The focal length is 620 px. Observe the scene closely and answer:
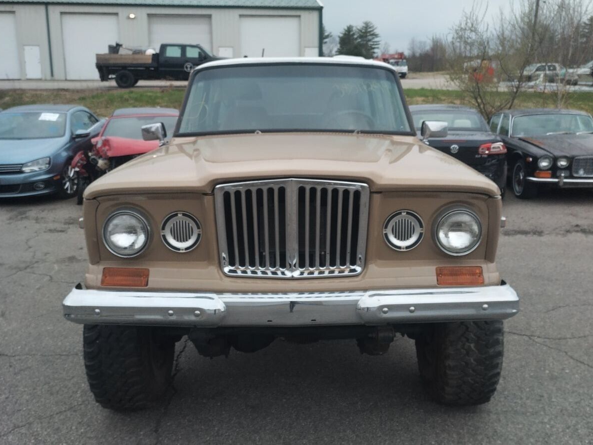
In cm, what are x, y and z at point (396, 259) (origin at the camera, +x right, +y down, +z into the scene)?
(48, 18, 295)

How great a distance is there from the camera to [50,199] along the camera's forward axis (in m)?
10.7

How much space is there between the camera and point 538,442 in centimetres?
309

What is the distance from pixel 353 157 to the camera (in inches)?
124

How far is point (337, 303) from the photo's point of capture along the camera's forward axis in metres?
2.77

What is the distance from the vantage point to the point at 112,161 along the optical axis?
9.19 m

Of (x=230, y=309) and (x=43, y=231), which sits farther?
(x=43, y=231)

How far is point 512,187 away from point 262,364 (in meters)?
7.97

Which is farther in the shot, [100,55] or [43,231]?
[100,55]

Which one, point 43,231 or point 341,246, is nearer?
point 341,246

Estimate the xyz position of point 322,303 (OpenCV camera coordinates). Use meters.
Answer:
(0.12, 0.37, 2.77)

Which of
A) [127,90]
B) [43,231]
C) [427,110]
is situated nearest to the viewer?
[43,231]

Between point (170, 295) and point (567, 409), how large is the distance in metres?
2.25

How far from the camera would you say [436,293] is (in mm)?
2838

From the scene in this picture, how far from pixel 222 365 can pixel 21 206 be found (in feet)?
23.8

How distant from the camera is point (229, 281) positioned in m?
2.89

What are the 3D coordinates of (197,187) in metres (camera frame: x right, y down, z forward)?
(-0.45, -0.16, 2.84)

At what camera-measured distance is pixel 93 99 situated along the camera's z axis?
78.7 feet

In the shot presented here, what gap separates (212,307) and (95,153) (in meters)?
7.75

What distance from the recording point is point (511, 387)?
3.68m

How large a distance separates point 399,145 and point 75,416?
246cm

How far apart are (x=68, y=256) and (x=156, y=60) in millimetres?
21279

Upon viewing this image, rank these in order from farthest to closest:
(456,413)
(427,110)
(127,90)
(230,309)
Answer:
(127,90)
(427,110)
(456,413)
(230,309)
